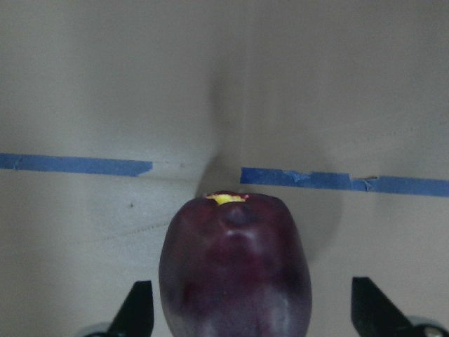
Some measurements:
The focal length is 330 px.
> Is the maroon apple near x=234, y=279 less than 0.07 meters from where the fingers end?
yes
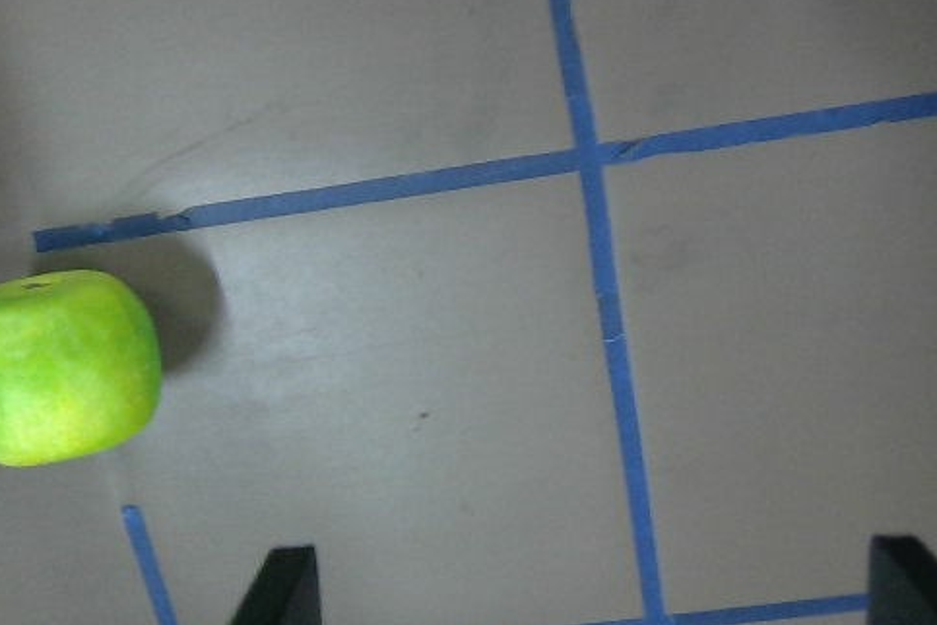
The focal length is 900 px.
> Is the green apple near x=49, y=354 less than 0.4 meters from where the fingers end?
yes
